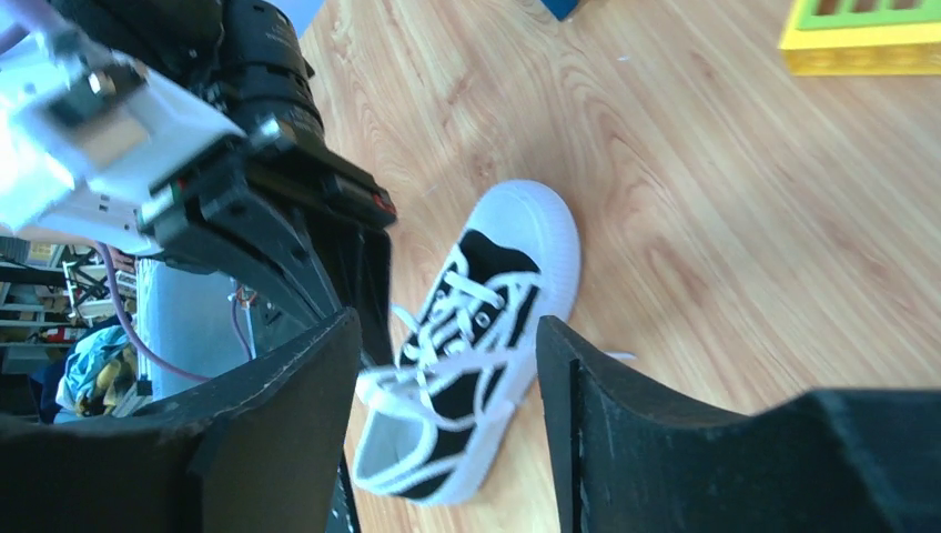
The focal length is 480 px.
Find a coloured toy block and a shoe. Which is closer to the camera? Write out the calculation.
Coloured toy block: at (851, 38), depth ≈ 22.1 cm
Shoe: at (442, 399), depth ≈ 30.4 cm
Compare the depths: 22.1 < 30.4
Answer: coloured toy block
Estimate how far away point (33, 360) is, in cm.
284.4
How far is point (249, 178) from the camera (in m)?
0.18
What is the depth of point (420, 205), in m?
0.46
